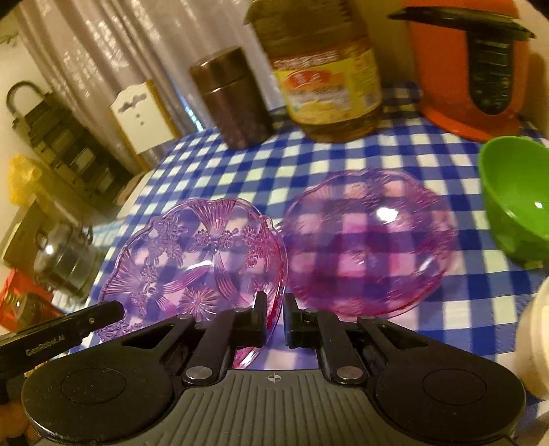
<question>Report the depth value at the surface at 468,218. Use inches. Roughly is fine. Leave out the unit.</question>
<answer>9</answer>
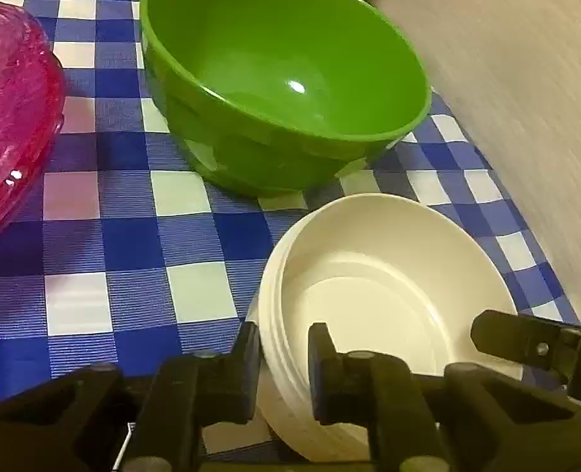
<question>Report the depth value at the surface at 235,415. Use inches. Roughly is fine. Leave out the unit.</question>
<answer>4</answer>
